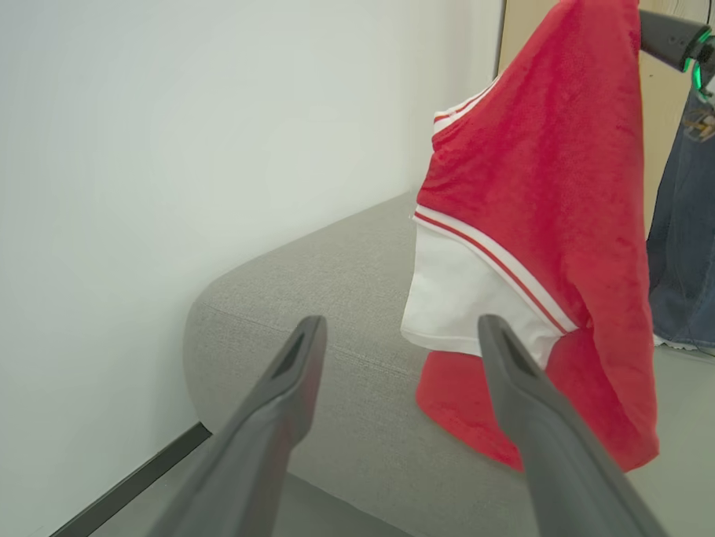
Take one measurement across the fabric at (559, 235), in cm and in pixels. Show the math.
True span ≈ 16.1 cm
Opposite edges: (418, 242), (642, 232)
Span in the image = √((642 − 418)² + (242 − 232)²) = 224 px
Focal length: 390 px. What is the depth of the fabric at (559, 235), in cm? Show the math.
Distance = focal length × true span / span in the image = 390 × 16.1 / 224 = 28.0 cm
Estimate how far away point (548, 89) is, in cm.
25.1
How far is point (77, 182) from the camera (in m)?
0.44
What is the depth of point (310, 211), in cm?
83.0
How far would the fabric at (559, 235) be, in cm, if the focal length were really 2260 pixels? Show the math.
Distance = focal length × true span / span in the image = 2260 × 16.1 / 224 = 162.4 cm
